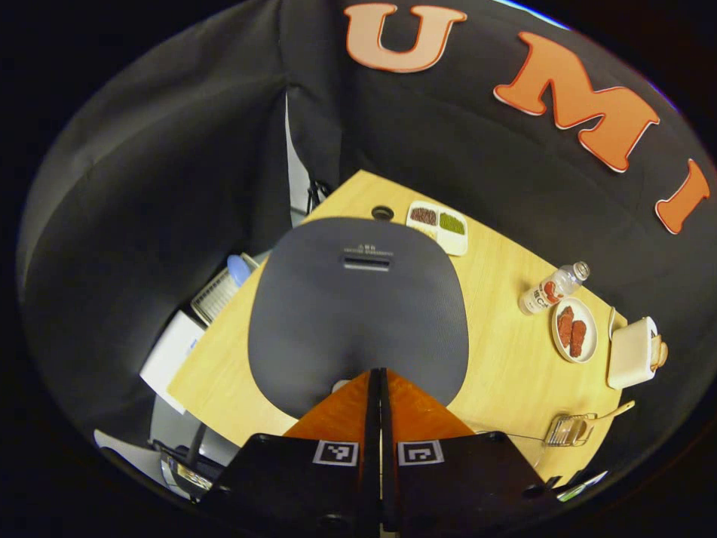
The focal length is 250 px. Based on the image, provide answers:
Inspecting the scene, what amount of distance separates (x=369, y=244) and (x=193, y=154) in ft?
1.991

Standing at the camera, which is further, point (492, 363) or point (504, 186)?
point (504, 186)

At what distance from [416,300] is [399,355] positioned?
0.223 ft

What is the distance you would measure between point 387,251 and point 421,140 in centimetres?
47.7

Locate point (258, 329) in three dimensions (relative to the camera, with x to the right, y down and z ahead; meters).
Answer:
(-0.096, 0.064, 0.209)

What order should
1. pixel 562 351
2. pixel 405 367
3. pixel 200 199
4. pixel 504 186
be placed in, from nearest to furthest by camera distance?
pixel 405 367, pixel 562 351, pixel 504 186, pixel 200 199

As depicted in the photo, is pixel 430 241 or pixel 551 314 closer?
pixel 430 241

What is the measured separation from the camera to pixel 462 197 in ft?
2.008

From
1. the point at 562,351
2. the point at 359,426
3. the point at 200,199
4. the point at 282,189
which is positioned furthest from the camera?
the point at 282,189

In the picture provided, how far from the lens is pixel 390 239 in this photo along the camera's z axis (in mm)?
279

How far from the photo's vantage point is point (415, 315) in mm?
232

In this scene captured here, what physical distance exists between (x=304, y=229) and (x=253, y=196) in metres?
0.796

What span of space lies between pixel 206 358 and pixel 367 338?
1.083 feet

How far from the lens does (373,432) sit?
70 millimetres

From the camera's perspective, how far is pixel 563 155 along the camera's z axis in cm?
32.8

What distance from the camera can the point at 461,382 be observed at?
0.638 feet

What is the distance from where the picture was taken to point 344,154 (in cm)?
81.0

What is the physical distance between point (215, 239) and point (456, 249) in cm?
89.5

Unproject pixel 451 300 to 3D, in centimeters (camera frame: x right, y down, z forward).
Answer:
(10.0, 3.9, 24.5)

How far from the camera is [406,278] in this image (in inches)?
10.01

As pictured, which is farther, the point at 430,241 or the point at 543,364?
the point at 543,364

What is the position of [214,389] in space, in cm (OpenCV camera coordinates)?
(-25.5, 23.2, 31.1)

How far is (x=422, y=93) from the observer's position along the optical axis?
418mm
